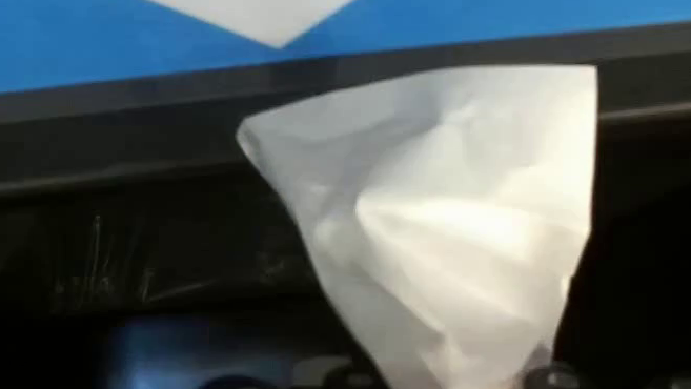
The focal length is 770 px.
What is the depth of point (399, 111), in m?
0.14
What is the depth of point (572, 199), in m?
0.13
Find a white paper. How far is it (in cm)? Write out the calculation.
Pixel: (425, 167)
Edges: (402, 79), (551, 342)
Size in pixels = sqrt((551 - 402)**2 + (342 - 79)**2) = 302 px
Physical size ~ 5.3 cm
Distance = focal length * physical size / size in pixels = 770 * 5.3 / 302 = 13.5 cm
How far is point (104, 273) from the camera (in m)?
0.56
